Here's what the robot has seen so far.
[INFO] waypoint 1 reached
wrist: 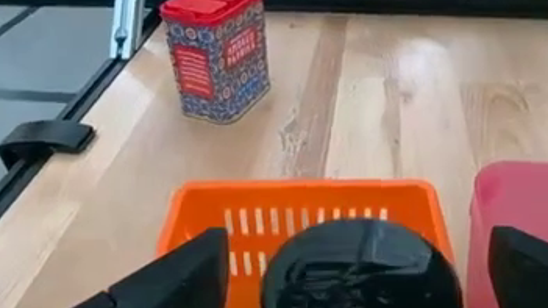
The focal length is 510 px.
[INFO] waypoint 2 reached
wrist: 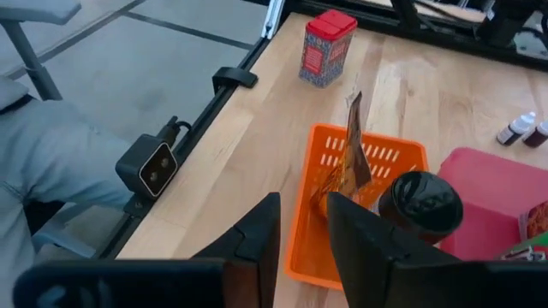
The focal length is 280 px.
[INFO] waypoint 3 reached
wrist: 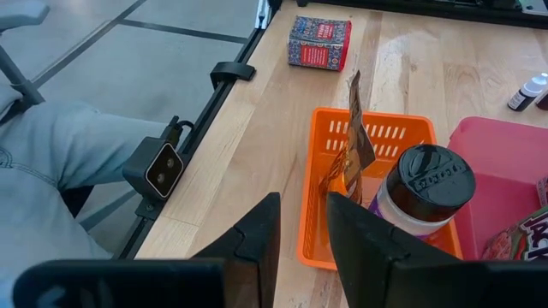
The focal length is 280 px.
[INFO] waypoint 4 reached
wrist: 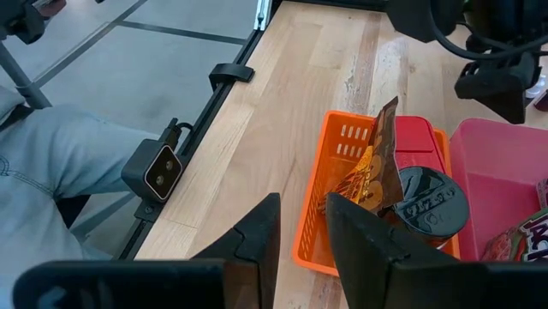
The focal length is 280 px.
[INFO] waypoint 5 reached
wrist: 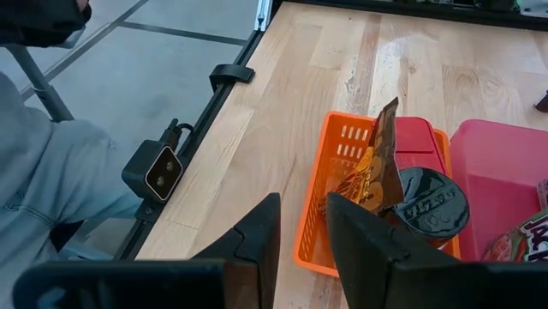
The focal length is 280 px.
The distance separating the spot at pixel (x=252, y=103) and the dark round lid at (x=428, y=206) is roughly 0.26 m.
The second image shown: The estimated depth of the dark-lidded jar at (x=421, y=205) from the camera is 0.16 m.
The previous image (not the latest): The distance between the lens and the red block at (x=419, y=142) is 0.22 m.
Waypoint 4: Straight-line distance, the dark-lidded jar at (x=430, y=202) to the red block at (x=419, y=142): 0.09 m.
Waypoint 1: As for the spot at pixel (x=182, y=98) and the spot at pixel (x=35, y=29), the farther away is the spot at pixel (x=35, y=29).
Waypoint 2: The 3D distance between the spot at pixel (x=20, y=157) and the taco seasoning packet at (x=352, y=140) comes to 0.67 m.
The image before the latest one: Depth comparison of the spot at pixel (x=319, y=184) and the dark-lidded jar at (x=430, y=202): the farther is the spot at pixel (x=319, y=184).
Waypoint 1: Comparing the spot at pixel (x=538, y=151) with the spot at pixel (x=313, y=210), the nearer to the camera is the spot at pixel (x=313, y=210).
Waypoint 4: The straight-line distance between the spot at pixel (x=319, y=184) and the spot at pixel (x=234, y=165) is 0.10 m.
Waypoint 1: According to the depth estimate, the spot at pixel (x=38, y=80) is 2.23 m from the camera.
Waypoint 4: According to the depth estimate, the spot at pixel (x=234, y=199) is 0.28 m from the camera.
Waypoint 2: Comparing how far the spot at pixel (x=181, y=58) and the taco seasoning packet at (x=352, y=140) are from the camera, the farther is the spot at pixel (x=181, y=58).
